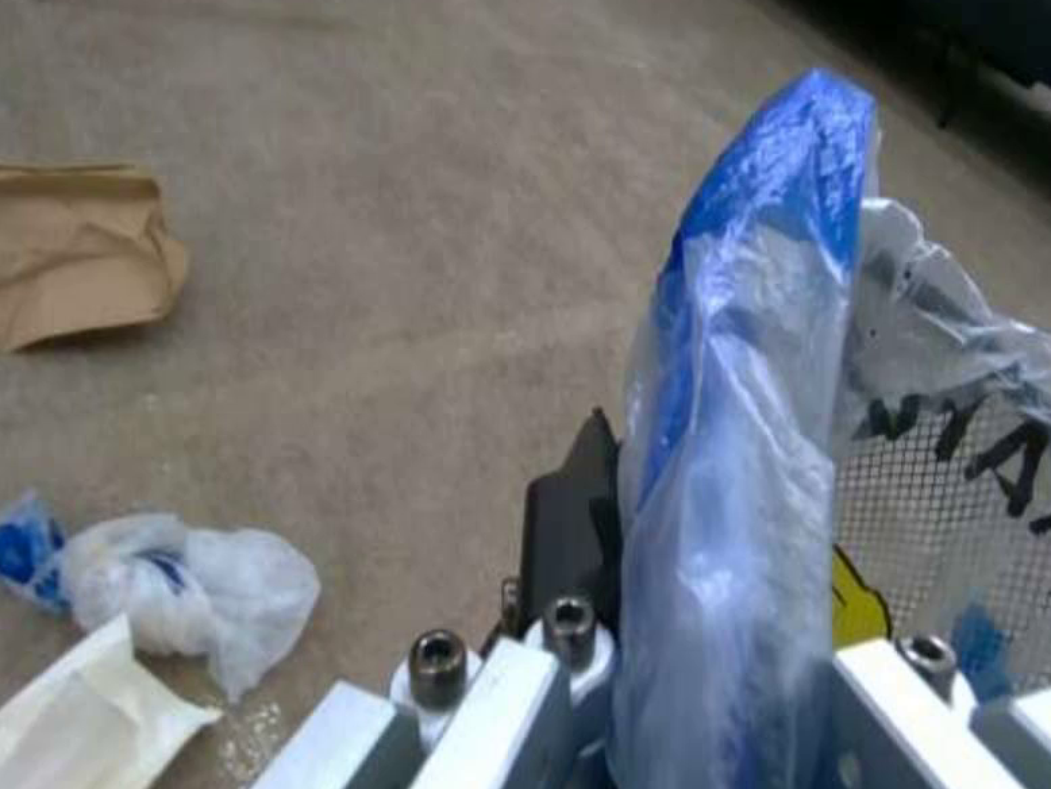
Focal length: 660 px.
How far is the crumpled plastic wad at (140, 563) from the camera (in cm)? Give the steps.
True size ≈ 18.3 cm
Opposite edges: (13, 503), (297, 638)
Size in pixels = √((297 − 13)² + (638 − 503)²) = 314 px
Depth = focal length × true size ÷ size in pixels = 660 × 18.3 ÷ 314 = 38.5 cm
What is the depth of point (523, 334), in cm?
70.5
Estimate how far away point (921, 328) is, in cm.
17.5
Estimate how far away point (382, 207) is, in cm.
76.5
